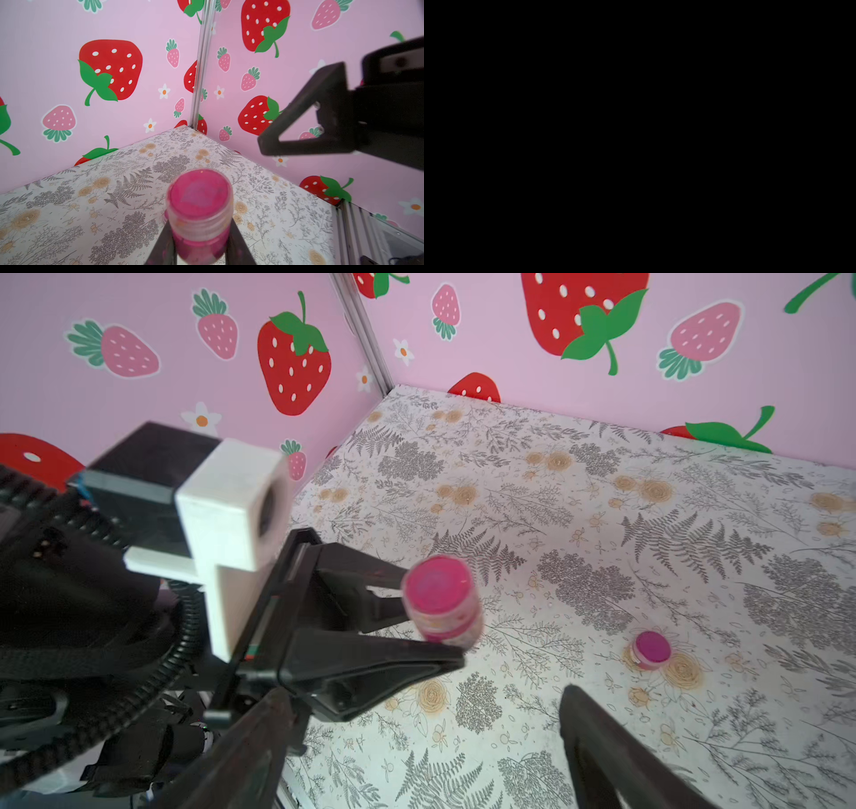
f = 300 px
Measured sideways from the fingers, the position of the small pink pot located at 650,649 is 9.6 inches right.
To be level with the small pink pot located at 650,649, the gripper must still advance 7.0 inches.
